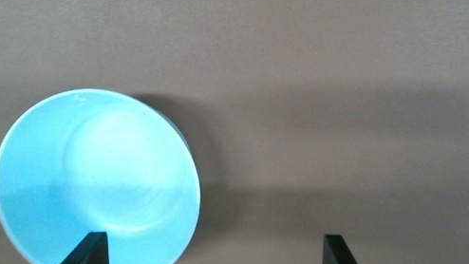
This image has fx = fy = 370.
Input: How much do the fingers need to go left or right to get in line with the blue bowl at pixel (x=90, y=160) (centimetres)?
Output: left 9.2 cm
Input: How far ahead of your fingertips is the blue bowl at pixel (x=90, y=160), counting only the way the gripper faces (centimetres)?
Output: 8.7 cm
